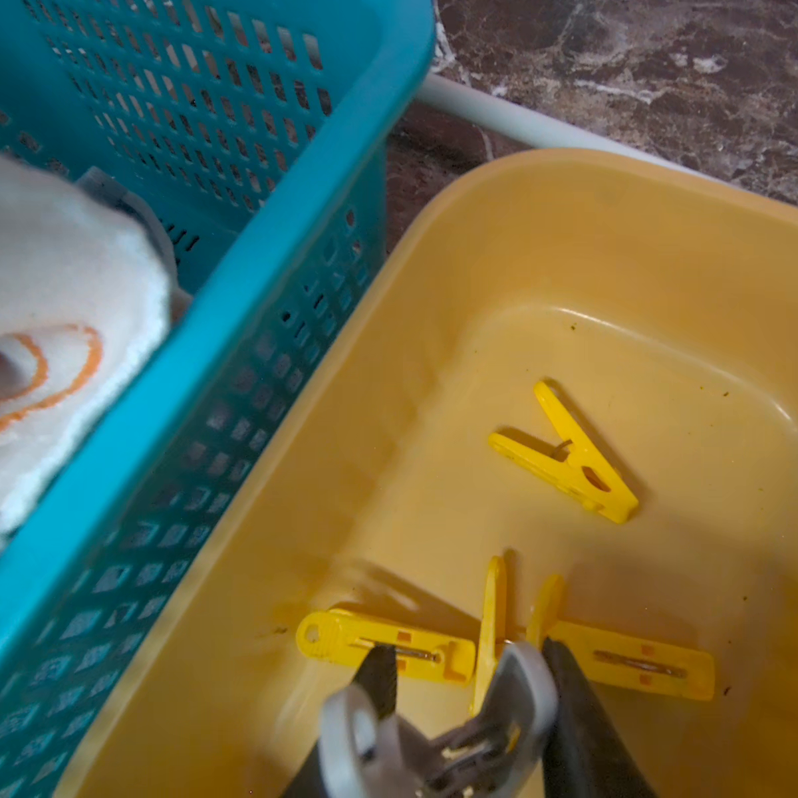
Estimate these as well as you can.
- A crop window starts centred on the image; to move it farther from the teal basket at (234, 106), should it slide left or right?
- Right
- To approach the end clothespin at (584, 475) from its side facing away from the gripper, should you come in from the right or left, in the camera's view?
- Right
